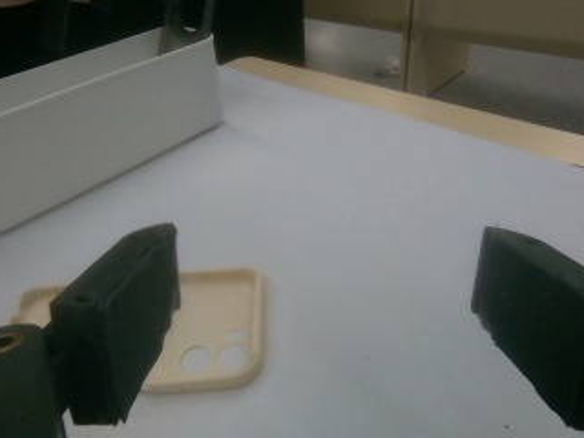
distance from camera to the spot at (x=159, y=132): 0.396 metres
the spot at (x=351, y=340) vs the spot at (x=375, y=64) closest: The spot at (x=351, y=340)
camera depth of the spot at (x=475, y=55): 2.322 metres
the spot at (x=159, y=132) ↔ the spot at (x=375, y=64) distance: 2.198 metres
